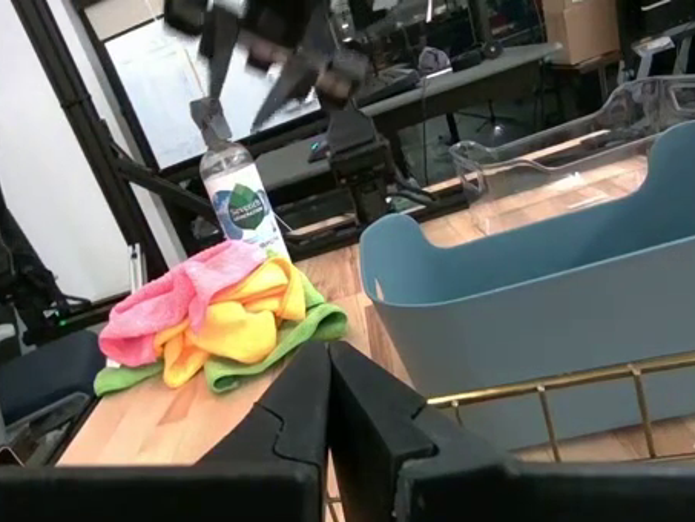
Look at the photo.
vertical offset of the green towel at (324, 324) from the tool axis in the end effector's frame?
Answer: down: 0.171 m
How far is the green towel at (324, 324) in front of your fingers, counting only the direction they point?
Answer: 0.373 m
